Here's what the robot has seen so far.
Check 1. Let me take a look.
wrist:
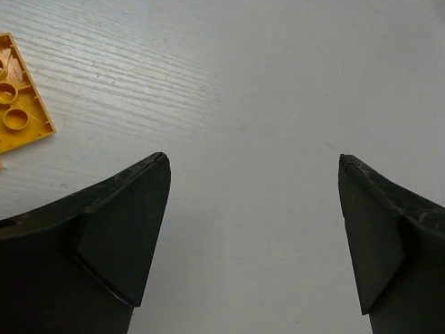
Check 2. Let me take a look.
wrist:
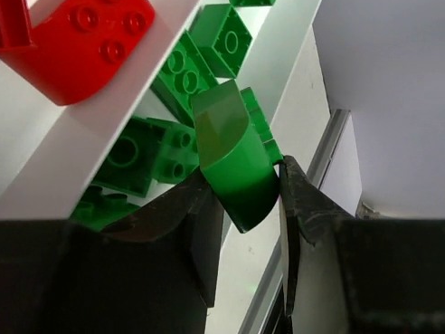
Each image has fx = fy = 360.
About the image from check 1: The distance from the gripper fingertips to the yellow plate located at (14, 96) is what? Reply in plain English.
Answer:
6.1 inches, roughly.
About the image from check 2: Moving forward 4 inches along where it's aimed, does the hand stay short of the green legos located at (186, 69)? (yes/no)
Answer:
No
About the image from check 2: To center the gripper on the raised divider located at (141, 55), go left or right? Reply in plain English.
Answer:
Going by the photo, left.
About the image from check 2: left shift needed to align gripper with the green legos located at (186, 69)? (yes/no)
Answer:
Yes
